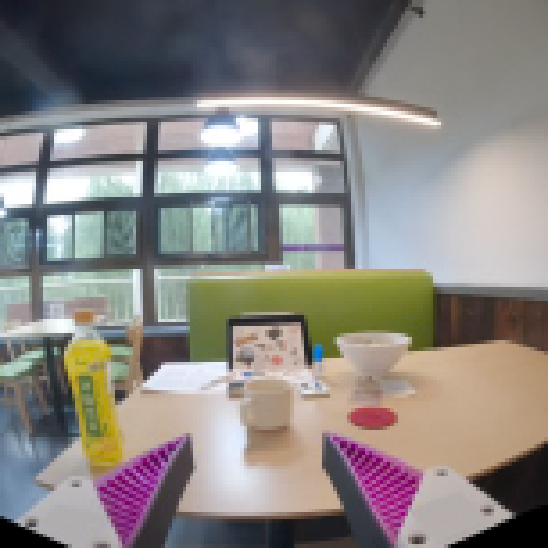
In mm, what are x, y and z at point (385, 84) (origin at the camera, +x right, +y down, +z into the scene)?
(1024, -1783, 2342)

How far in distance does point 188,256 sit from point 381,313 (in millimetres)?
2261

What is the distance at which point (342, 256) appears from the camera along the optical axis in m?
3.617

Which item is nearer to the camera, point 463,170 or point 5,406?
point 463,170

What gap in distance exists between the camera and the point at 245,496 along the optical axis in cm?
28.9

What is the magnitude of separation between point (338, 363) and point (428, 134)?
1.855 meters

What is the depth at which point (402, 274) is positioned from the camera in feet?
5.248

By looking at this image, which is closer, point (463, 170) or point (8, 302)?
point (463, 170)

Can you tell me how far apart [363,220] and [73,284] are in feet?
10.811

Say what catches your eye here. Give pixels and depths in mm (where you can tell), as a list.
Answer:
- bench (359, 299): 1564 mm
- table (521, 399)
- bottle (94, 392): 346 mm
- cup (270, 402): 472 mm

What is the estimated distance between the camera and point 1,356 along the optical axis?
6.687 feet

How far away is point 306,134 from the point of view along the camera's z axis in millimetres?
3502

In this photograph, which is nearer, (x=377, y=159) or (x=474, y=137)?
(x=474, y=137)

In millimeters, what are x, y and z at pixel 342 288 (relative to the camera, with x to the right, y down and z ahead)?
(345, 67, 1561)

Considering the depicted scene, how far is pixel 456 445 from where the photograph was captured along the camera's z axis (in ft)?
1.160

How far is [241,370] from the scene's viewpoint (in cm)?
86.0

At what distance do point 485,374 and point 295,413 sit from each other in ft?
1.805

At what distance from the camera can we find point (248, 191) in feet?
11.095
